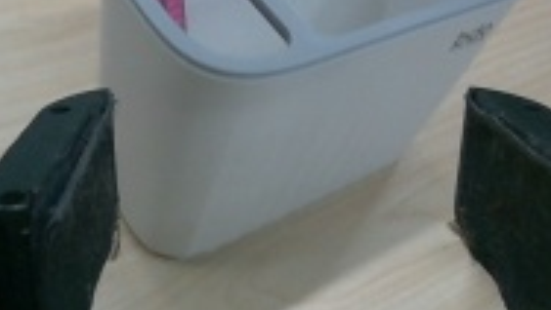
What's the 3D distance the spot at pixel (517, 13) to the spot at pixel (496, 1) (cm)? -> 23.3
what is the distance from camera to the spot at pixel (517, 13) minus the distance to the spot at pixel (332, 261)
Report lengths in cm. -> 15.6
depth of the spot at pixel (449, 241)
Report lengths in cm. -> 29.6
Is the spot at pixel (496, 1) at less than 39 centimeters from the camera? -> yes
Find the depth of the spot at pixel (19, 24). Report lengths in cm. -> 30.2
I want to know how far the spot at pixel (359, 77) is from the camera. Report lengths in cm. -> 19.9
distance from the spot at pixel (359, 77) to the spot at pixel (332, 261) (cm)? -> 9.9
